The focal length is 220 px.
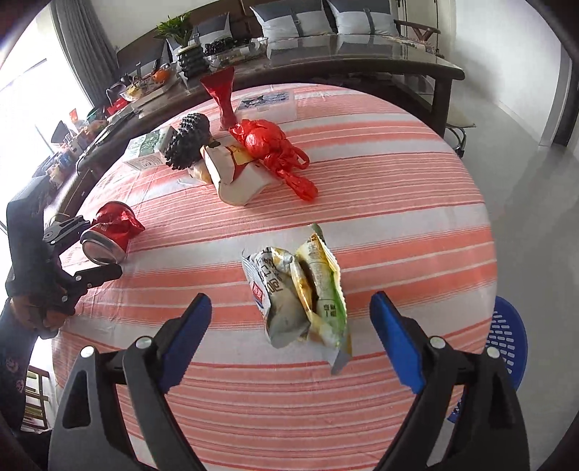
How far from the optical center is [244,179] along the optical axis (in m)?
0.211

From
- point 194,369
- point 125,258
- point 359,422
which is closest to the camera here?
point 359,422

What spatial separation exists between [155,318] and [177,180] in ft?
0.605

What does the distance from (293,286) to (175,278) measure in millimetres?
126

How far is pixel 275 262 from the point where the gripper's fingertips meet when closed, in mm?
27

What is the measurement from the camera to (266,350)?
138 mm

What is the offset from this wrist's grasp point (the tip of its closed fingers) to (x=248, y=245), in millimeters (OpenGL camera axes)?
(-36, 31, -58)

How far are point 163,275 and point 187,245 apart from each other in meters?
0.038

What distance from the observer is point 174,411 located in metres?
0.115

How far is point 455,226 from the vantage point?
0.159 meters

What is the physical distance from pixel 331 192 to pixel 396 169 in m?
0.078

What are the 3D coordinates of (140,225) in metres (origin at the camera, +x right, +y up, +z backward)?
(-0.167, 0.016, -0.211)

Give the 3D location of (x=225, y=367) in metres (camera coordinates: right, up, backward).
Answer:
(-0.045, -0.090, -0.134)

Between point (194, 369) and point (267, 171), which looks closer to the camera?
point (194, 369)

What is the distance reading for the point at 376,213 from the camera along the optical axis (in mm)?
182

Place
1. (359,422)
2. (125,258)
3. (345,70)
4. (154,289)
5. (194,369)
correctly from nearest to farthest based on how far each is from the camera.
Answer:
(359,422) → (194,369) → (154,289) → (125,258) → (345,70)

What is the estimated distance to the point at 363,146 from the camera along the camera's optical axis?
0.237 metres

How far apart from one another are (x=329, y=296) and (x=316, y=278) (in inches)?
0.43

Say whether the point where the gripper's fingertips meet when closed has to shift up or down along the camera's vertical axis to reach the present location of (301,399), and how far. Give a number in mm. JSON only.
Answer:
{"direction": "down", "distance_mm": 65}

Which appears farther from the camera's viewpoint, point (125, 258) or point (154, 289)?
point (125, 258)

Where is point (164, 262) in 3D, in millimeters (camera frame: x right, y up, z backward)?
(-122, -22, -194)

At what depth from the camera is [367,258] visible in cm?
16.1

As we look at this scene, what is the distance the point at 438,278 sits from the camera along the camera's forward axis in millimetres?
140

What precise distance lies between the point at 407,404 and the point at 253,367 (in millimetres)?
107

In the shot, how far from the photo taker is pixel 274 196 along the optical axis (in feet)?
0.700

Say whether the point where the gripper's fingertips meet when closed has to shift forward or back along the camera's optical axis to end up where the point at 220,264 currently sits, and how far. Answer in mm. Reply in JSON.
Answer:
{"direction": "forward", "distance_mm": 52}

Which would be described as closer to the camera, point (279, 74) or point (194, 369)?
point (194, 369)
